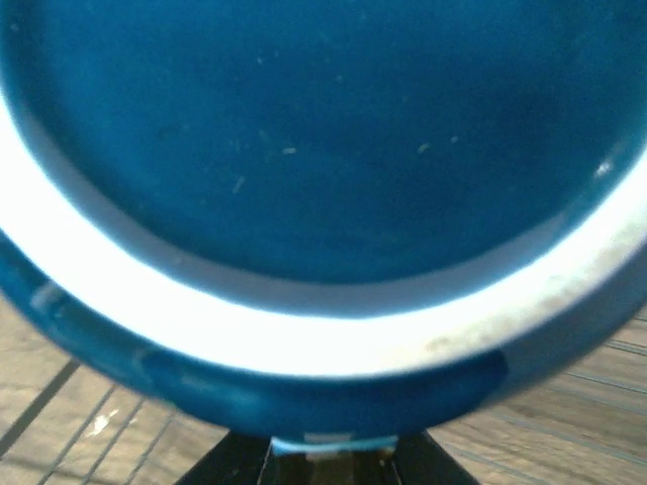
**Question:** How much distance lies between pixel (87,396) and pixel (42,375), point to point?
A. 71 mm B. 33 mm
**Answer:** A

**Question:** Which is farther out, pixel (565,444) or pixel (111,421)?
A. pixel (565,444) B. pixel (111,421)
**Answer:** B

**Question:** I need to know: is pixel (16,392) over 970 mm from the camera?
A. No B. Yes
**Answer:** A

**Question:** Depth estimate for pixel (552,427), please.
A. 264 mm B. 455 mm C. 784 mm
**Answer:** A

**Question:** I'm wondering how far pixel (552,427) is from pixel (473,455).
A. 250 mm B. 57 mm C. 27 mm D. 119 mm
**Answer:** B

**Question:** Say whether pixel (87,396) sits closer to the lens than pixel (473,455) does.
A. No B. Yes
**Answer:** A

**Question:** Pixel (16,392) from pixel (565,444), distance?
A. 487 mm B. 114 mm C. 235 mm
**Answer:** A

